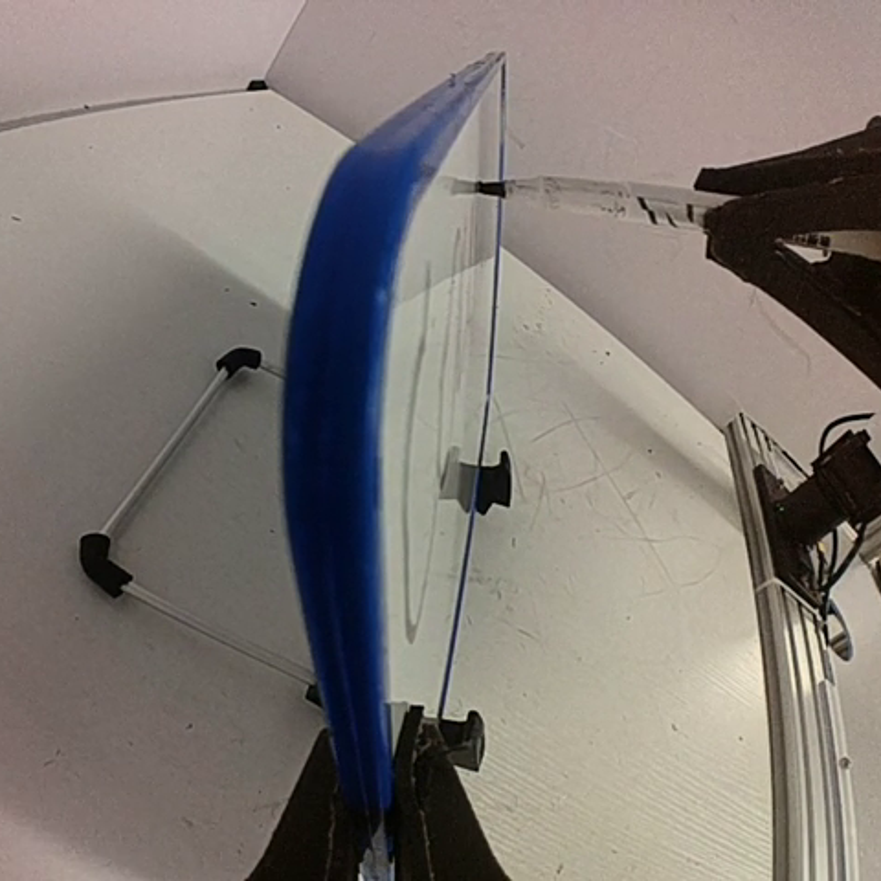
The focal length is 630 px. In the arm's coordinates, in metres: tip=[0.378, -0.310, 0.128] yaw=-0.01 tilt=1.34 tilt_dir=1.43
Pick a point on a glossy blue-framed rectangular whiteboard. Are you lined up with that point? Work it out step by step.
Glossy blue-framed rectangular whiteboard: pixel (358, 549)
Going straight down, the gripper lands at: (198, 846)
Offset right in the image ≈ -0.032 m (measured in the arm's xy plane; from this camera angle, the point appears right of the landing spot)
Offset up in the image ≈ -0.009 m (measured in the arm's xy plane; from this camera angle, the point appears above the landing spot)
Image right, in the arm's axes = (cos(yaw), sin(yaw)) = (cos(-0.01), sin(-0.01)) = (1.000, -0.010)
Image up, in the arm's axes = (-sin(yaw), cos(yaw)) = (0.010, 1.000)
Move = offset right × image right + offset up × image up = -0.032 × (1.000, -0.010) + (-0.009) × (0.010, 1.000) = (-0.032, -0.009) m
New position = tip + move = (0.378, -0.310) + (-0.032, -0.009) = (0.346, -0.319) m
Length of the move = √((-0.032)² + (-0.009)²) = 0.033 m
Lined up (within 0.02 m)? 0.033 ≥ 0.02, so no
